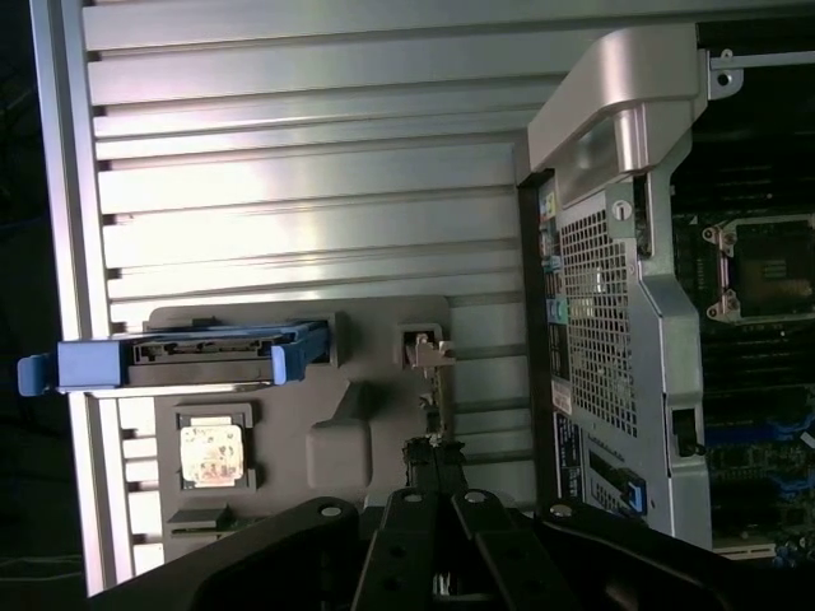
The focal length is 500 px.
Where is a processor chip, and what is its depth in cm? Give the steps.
Position in the image: (210, 446)
Edge pixels: (181, 455), (243, 455)
Size in pixels = 243 − 181 = 62 px
Real size ≈ 4.4 cm
Depth = focal length × real size / size in pixels = 500 × 4.4 / 62 = 35.5 cm
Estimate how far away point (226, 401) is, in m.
0.36
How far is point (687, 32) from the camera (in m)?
0.20
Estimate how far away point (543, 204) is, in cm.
34.3
